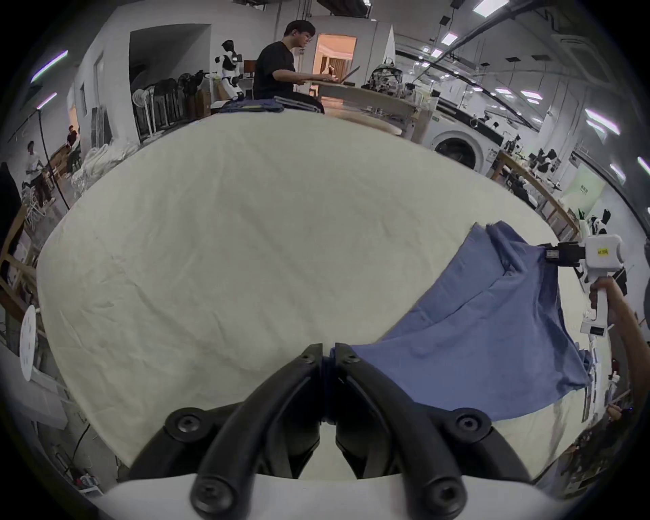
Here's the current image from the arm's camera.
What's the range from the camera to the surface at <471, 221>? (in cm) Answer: Around 36.1 cm.
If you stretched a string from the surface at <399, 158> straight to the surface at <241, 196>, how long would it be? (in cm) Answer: Just about 47.1 cm.
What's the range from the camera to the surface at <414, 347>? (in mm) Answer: Roughly 156 mm.
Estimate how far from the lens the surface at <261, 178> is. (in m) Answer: 0.302 m.
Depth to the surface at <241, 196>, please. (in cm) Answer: Roughly 26.7 cm from the viewpoint.
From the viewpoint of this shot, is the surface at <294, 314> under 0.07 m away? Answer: no
